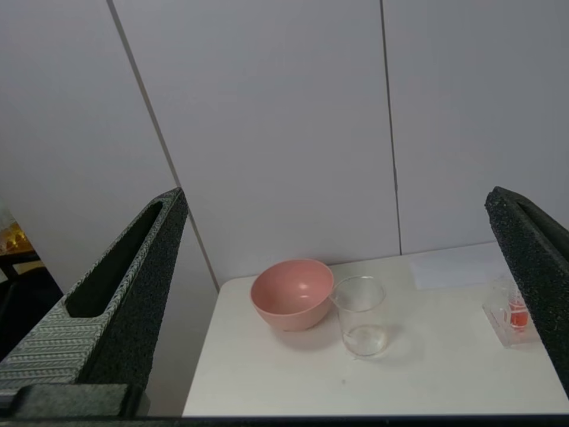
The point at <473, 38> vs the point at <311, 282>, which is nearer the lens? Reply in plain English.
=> Of the point at <473, 38> and the point at <311, 282>, nearest the camera position is the point at <473, 38>.
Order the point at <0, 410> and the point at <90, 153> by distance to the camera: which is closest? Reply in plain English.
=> The point at <0, 410> and the point at <90, 153> differ in depth, and the closer of them is the point at <0, 410>.
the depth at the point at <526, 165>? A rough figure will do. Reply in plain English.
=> The distance from the camera to the point at <526, 165> is 66cm.
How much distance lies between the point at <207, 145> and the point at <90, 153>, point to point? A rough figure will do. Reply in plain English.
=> A string stretched from the point at <207, 145> to the point at <90, 153> would measure 22cm.
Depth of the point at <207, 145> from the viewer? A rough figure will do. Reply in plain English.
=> The point at <207, 145> lies at roughly 69cm from the camera.
